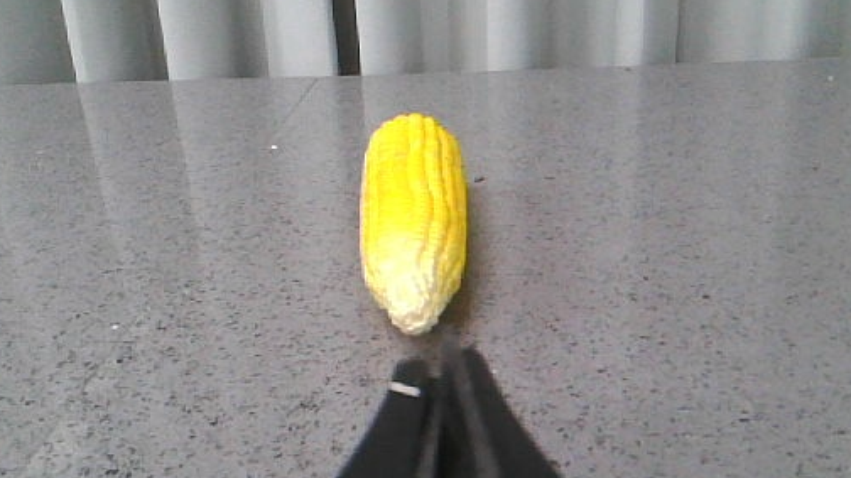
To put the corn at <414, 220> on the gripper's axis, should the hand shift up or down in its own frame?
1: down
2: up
1
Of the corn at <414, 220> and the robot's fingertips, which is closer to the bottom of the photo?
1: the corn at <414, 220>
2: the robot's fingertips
2
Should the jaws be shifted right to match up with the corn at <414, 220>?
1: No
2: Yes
1
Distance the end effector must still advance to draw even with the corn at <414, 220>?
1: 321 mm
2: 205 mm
2
